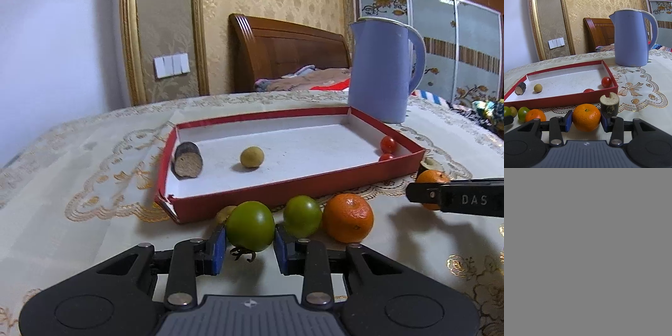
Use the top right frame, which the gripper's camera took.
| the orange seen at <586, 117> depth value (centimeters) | 11.7 |
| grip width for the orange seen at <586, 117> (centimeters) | 3.5 |
